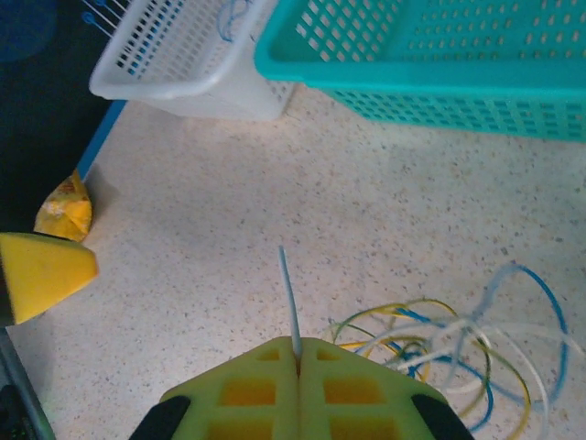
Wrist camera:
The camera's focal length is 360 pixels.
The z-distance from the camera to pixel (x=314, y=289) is 27.8 centimeters.
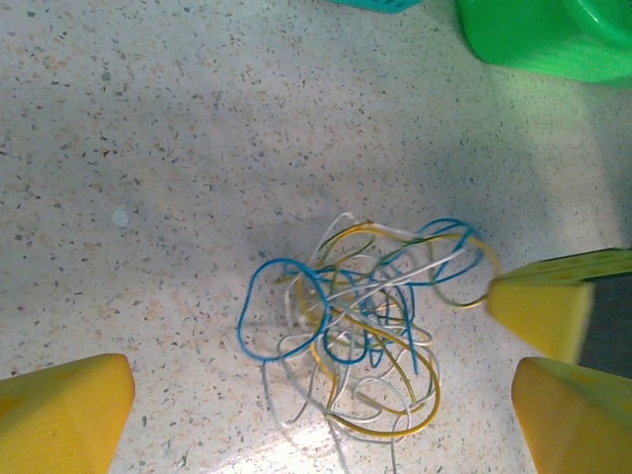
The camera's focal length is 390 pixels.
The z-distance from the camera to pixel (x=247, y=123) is 22.0 centimeters.
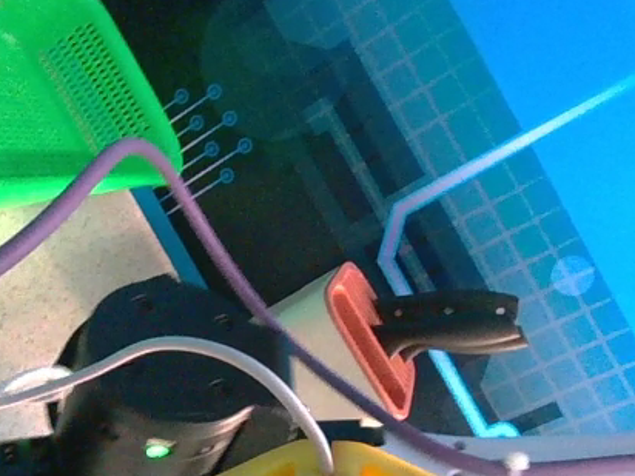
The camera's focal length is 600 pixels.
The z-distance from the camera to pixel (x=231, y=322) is 20.2 centimeters.
